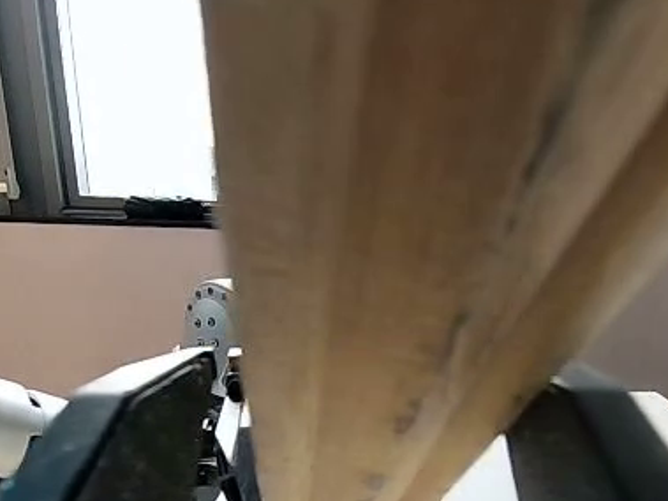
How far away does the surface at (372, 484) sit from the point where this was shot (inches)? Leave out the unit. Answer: 4.0
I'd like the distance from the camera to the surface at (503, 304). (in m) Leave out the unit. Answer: 0.067
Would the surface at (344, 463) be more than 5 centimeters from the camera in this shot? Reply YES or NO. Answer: YES
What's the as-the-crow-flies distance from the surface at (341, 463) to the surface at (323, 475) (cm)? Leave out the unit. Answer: 0.8
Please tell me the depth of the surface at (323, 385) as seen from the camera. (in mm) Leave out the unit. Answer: 80
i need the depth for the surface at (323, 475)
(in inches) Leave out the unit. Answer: 4.0
